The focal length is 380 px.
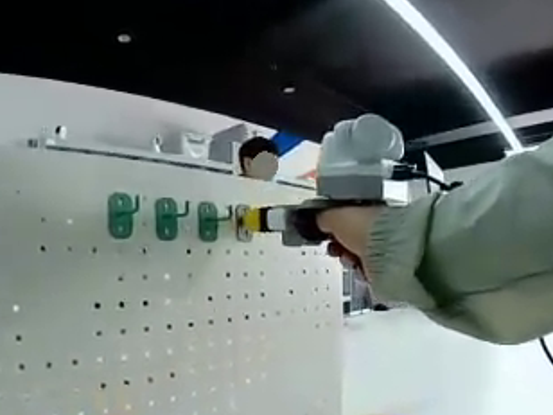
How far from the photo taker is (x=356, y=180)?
32.2 centimetres

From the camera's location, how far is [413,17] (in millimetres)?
2191

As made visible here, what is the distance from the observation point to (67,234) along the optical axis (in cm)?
30.1

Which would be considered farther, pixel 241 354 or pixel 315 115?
pixel 315 115

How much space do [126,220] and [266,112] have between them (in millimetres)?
3696

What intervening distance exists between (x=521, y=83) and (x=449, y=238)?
448.3 cm

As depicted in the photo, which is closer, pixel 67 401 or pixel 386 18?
pixel 67 401

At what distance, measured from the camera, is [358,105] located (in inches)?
160.54

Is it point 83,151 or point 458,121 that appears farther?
point 458,121

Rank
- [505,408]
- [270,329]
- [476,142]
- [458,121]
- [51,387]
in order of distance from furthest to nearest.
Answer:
[476,142]
[458,121]
[505,408]
[270,329]
[51,387]

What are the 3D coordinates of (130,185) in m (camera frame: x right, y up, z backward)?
(-0.142, 0.023, -0.352)

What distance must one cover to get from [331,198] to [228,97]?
11.212ft

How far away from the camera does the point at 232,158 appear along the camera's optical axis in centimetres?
299.5

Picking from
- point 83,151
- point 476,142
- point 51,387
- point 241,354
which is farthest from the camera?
point 476,142

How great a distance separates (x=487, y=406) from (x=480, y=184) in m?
0.505

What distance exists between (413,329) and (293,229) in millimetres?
1251

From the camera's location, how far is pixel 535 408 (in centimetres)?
46.7

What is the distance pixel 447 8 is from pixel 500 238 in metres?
3.105

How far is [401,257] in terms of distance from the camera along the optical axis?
0.907 ft

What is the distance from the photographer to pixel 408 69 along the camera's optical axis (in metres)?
3.444

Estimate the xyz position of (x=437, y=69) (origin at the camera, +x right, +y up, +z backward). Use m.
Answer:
(1.621, 1.417, -3.421)

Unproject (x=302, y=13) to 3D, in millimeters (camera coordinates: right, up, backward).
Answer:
(219, 1496, -2658)

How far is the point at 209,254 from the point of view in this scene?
40.8cm
